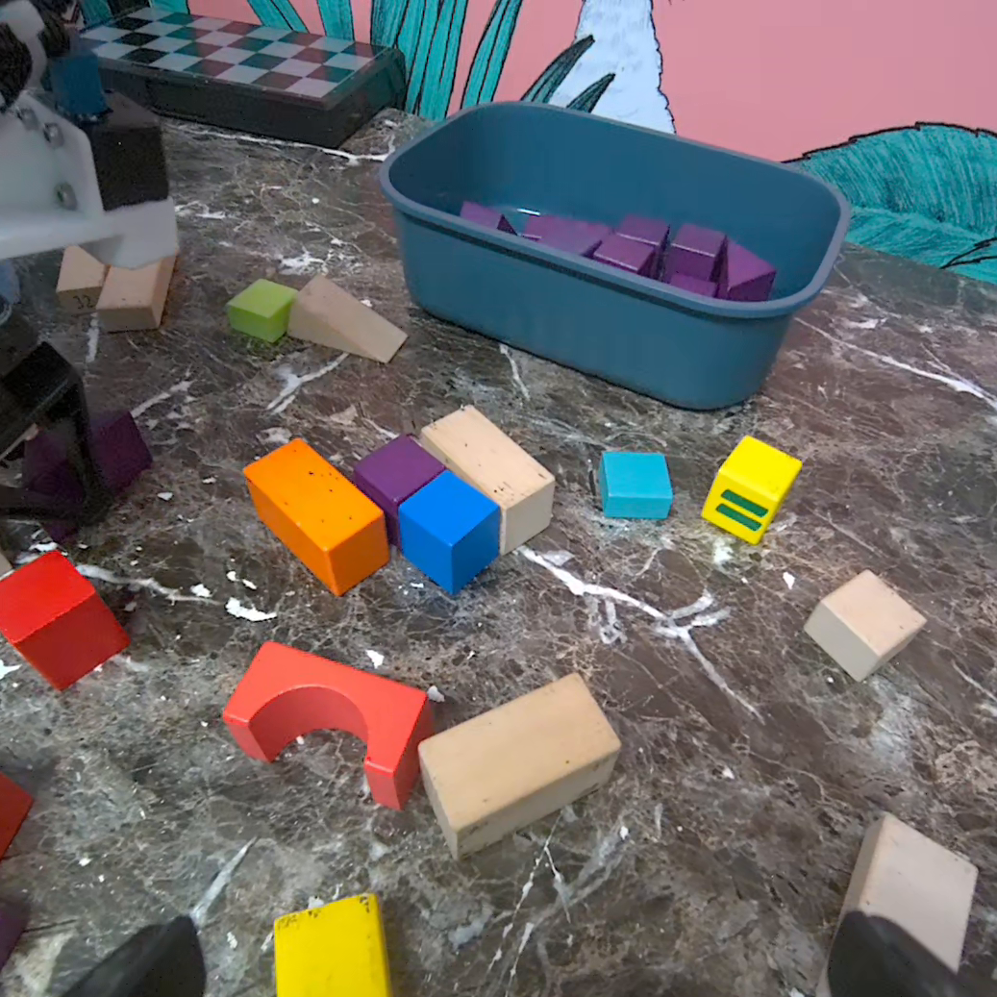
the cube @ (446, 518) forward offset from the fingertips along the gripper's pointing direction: 0.183 metres
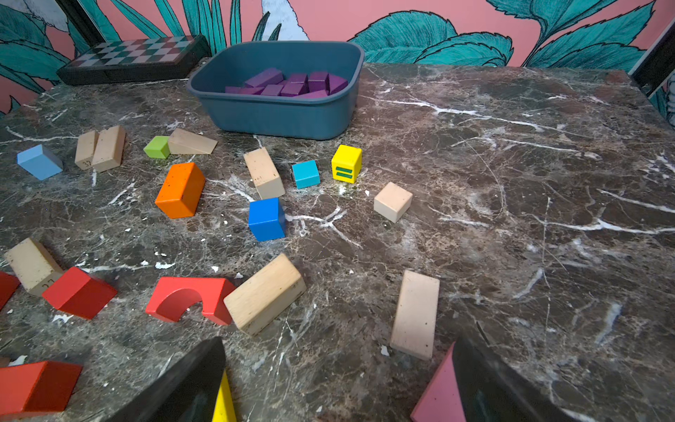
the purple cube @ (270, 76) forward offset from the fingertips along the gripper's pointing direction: 0.397 metres
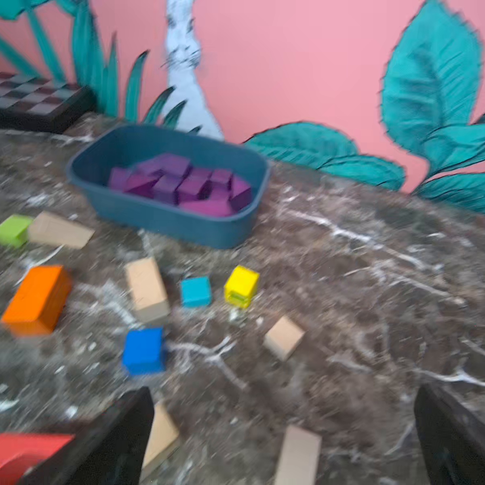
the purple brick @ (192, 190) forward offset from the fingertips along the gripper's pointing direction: 0.321 metres
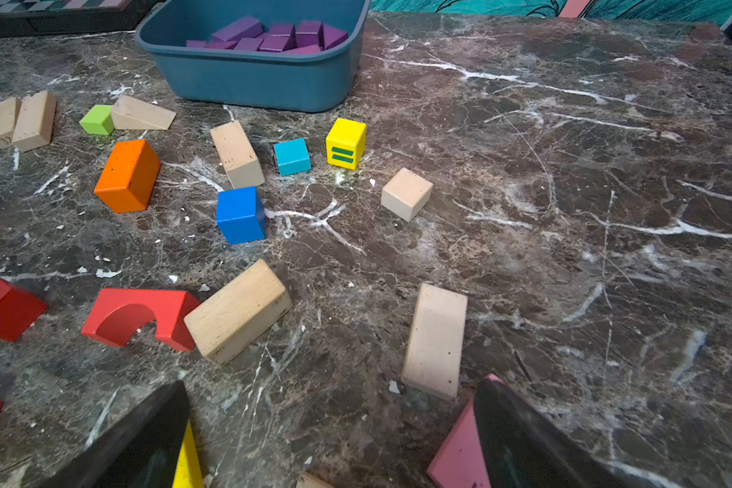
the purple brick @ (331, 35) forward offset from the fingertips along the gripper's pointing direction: 0.350 metres
